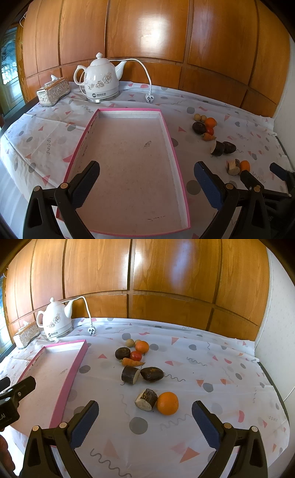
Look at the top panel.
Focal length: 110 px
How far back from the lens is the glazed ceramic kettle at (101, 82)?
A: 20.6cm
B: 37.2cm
B
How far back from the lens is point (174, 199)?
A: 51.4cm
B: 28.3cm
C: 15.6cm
C
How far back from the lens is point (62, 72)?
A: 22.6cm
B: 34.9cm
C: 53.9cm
C
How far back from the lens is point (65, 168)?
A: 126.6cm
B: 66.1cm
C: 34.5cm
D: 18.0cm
D
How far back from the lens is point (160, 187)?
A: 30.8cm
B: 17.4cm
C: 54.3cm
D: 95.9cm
B
